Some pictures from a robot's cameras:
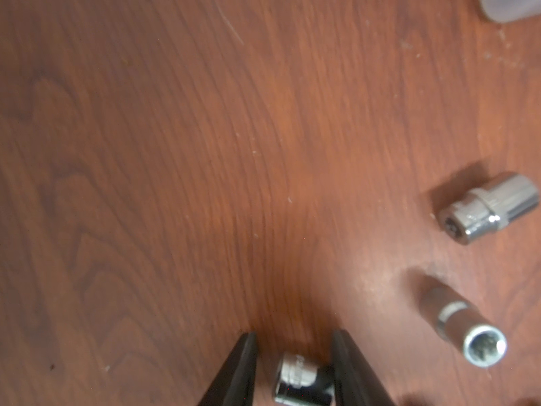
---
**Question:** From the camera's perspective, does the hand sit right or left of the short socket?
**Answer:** left

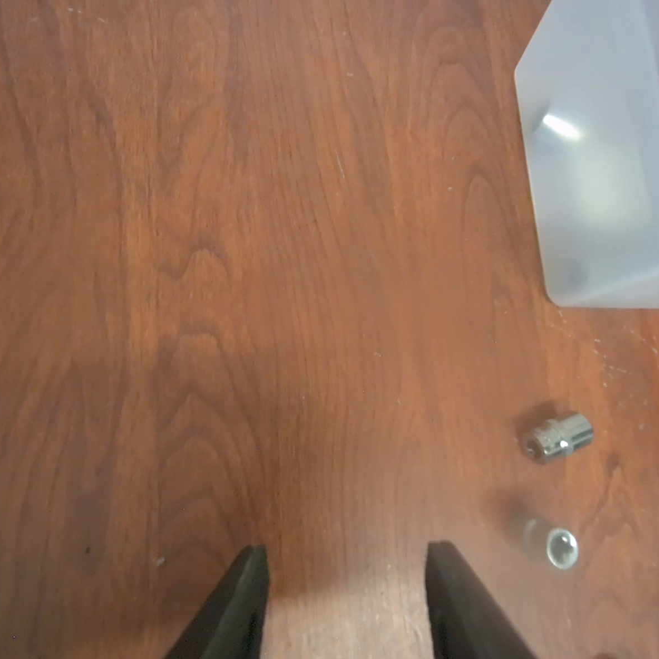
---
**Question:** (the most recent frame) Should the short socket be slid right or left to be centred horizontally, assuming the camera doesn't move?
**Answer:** left

